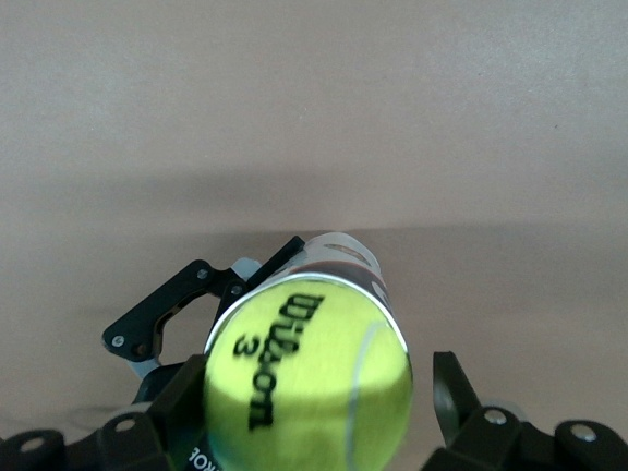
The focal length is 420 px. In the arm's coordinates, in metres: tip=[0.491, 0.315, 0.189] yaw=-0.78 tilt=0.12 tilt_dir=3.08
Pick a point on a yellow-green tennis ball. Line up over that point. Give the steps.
Yellow-green tennis ball: pixel (309, 384)
Spot straight below the gripper: (323, 364)
Offset right in the picture ≈ 0.002 m
Offset up in the picture ≈ 0.017 m (as if seen from straight overhead; perspective puts the point's pixel below the landing spot)
Picture right, in the arm's axes = (cos(yaw), sin(yaw)) = (cos(-0.78), sin(-0.78)) = (0.711, -0.703)
Picture up, in the arm's axes = (-sin(yaw), cos(yaw)) = (0.703, 0.711)
Move = offset right × picture right + offset up × picture up = 0.002 × (0.711, -0.703) + 0.017 × (0.703, 0.711) = (0.013, 0.011) m
Target = tip + move = (0.491, 0.315) + (0.013, 0.011) = (0.504, 0.326) m
Length of the move = √(0.013² + 0.011²) = 0.017 m
Lined up before the move (within 0.02 m)? 0.017 < 0.02, so yes
